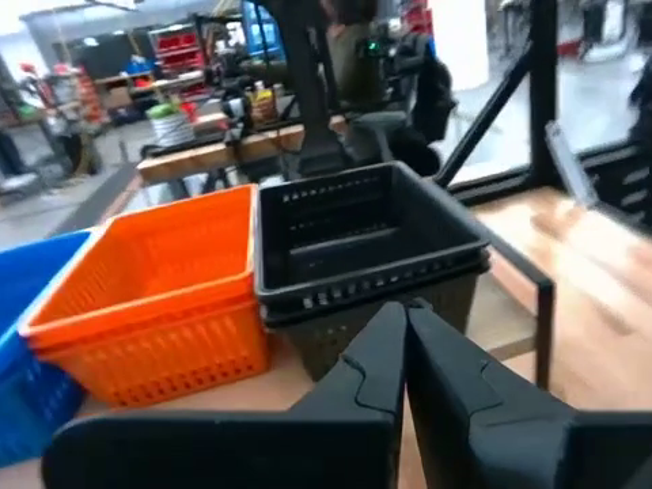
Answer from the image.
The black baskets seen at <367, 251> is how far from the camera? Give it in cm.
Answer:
33.5 cm
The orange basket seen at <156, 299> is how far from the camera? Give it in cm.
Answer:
20.8 cm
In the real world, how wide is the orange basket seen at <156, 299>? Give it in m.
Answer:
0.109 m
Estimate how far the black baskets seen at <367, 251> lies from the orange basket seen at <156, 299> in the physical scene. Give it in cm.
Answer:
16.3 cm
